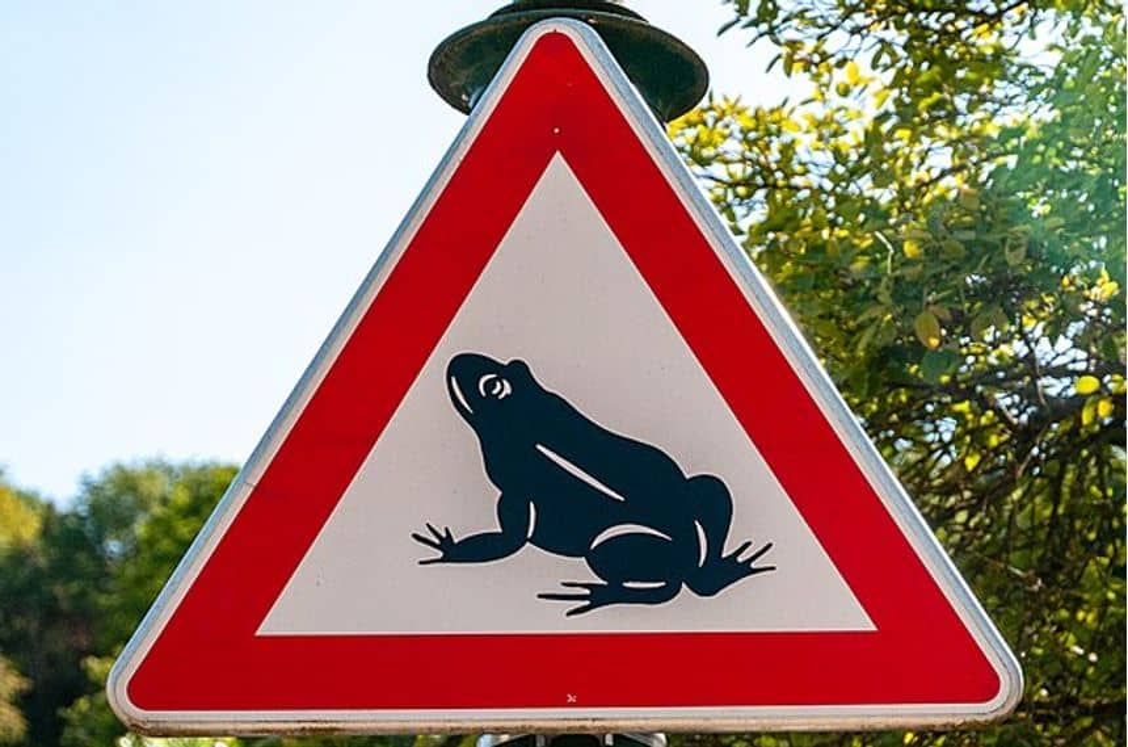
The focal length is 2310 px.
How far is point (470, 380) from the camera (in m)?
2.224
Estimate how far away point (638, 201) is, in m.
2.275
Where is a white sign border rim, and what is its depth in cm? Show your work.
Pixel: (579, 714)
Endpoints: (205, 524), (900, 485)
Size in the image = sqrt((900 - 205)^2 + (524 - 485)^2) = 696 px
Actual size ≈ 66.0 cm
Depth = focal length * actual size / size in the image = 2310 * 66.0 / 696 = 219.1 cm
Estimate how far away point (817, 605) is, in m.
2.170
